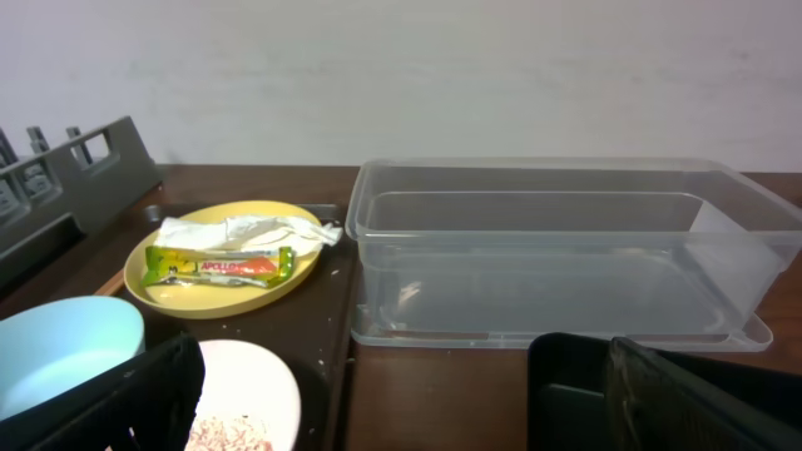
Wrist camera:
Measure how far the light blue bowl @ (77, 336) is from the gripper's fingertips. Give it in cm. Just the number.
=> 31.3
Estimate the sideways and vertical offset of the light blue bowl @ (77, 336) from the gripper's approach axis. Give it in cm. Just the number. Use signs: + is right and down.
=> -23.6, 12.7
